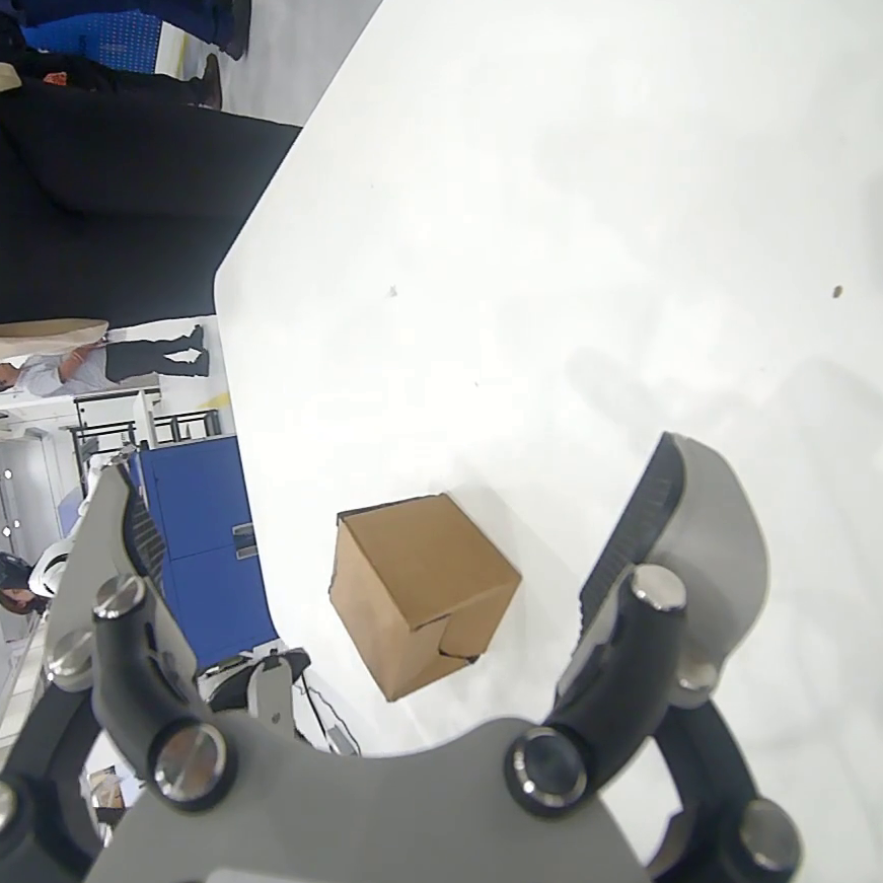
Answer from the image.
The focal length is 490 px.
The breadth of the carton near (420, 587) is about 10.6cm.
